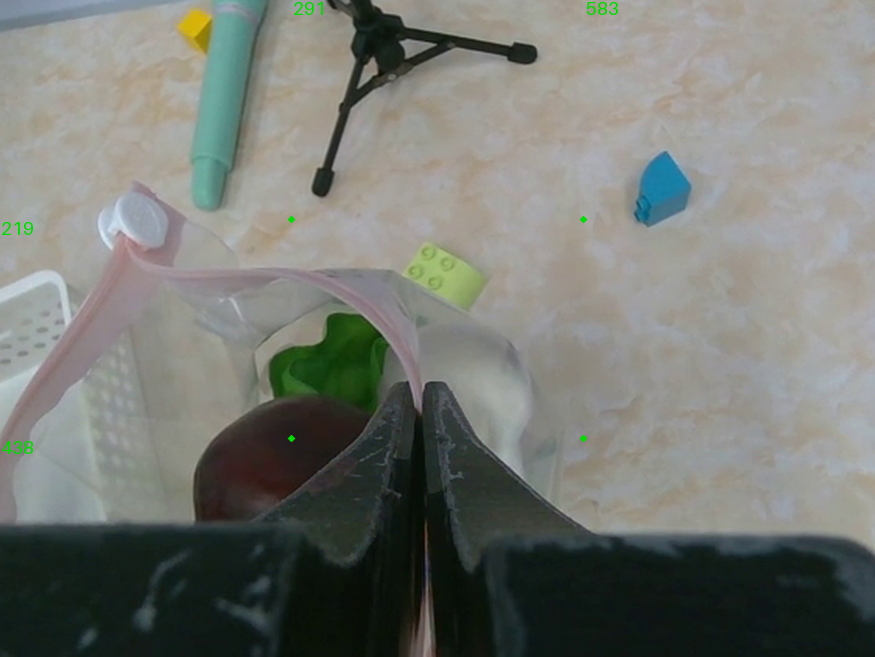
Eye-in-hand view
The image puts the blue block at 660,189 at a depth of 434mm.
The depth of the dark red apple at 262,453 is 198mm.
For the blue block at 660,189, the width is 41mm.
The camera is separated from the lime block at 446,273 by 457mm.
